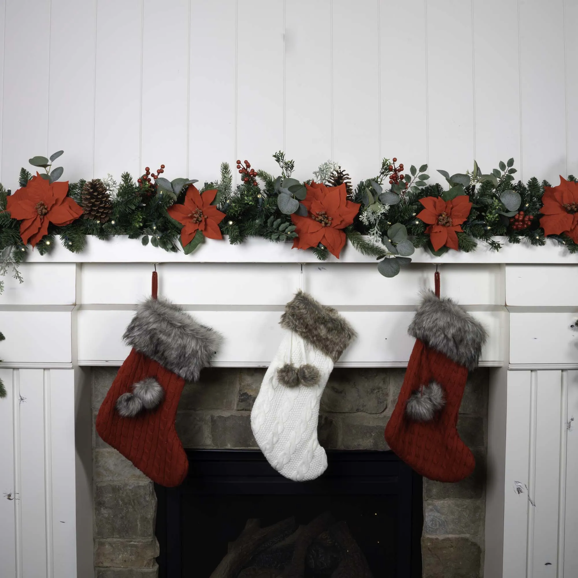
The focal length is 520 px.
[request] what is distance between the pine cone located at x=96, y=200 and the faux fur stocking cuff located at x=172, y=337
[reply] 38.7 cm.
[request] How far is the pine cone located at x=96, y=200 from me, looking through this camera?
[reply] 127.5 cm.
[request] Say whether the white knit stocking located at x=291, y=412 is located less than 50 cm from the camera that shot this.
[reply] No.
